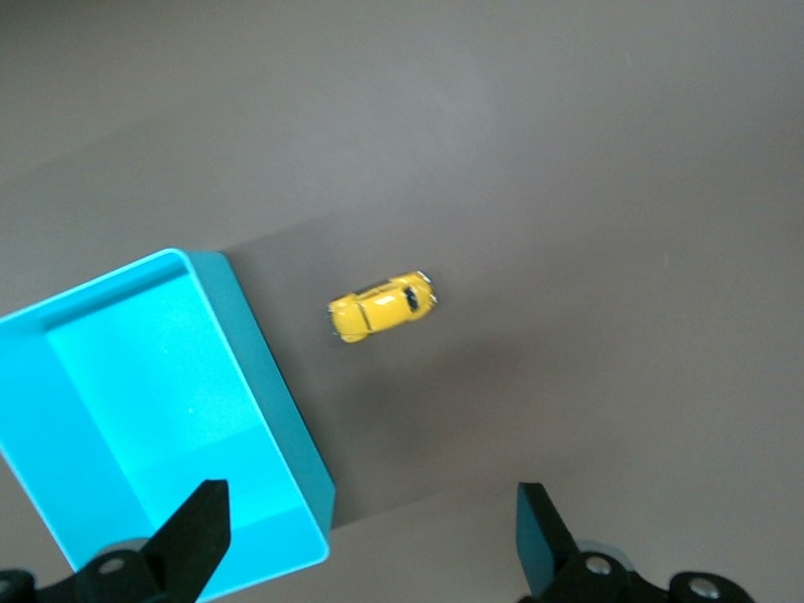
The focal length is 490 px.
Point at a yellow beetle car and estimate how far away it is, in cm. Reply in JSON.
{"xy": [403, 298], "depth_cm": 45.1}
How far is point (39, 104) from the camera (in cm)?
47.5
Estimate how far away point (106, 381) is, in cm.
52.8
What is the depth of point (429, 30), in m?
0.46
